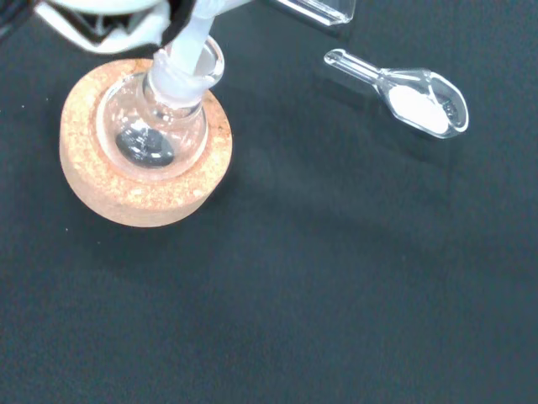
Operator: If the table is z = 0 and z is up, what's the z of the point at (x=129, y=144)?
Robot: 0.034 m
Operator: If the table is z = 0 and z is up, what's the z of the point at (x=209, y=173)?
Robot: 0.030 m
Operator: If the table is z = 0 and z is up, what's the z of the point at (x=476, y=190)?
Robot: 0.000 m
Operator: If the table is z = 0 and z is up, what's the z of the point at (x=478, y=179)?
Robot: 0.000 m
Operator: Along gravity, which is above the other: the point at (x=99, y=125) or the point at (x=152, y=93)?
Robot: the point at (x=152, y=93)
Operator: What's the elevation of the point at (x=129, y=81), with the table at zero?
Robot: 0.044 m
